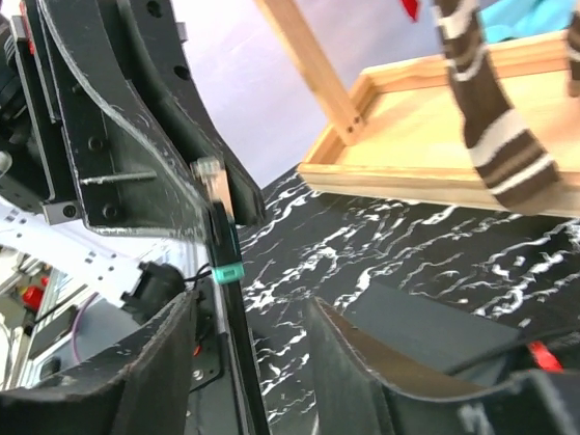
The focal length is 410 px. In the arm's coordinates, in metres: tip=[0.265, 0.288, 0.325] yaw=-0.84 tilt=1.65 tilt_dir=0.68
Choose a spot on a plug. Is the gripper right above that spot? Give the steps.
Plug: pixel (212, 185)
Spot straight below the gripper: (247, 302)
Offset right in the picture ≈ 0.009 m, ignoring height (the point only appears left of the landing spot because of the viewpoint)
Offset up in the picture ≈ 0.025 m
Picture right, in the arm's axes = (cos(yaw), sin(yaw)) = (cos(-0.84), sin(-0.84)) = (0.667, -0.745)
Picture up, in the arm's axes = (-sin(yaw), cos(yaw)) = (0.745, 0.667)
Move = offset right * picture right + offset up * picture up = 0.009 * (0.667, -0.745) + 0.025 * (0.745, 0.667) = (0.025, 0.010) m
New position = tip + move = (0.265, 0.288) + (0.025, 0.010) = (0.290, 0.298) m
Length of the move = sqrt(0.025^2 + 0.010^2) = 0.027 m
Lined up (within 0.02 m)? 0.027 >= 0.02, so no
